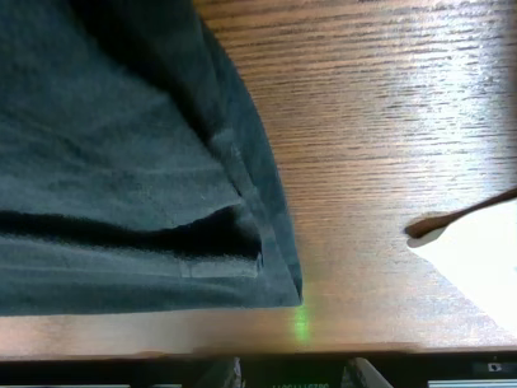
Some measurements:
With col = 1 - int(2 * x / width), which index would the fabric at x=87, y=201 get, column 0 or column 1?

Column 1.

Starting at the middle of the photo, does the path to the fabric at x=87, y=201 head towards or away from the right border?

Away from.

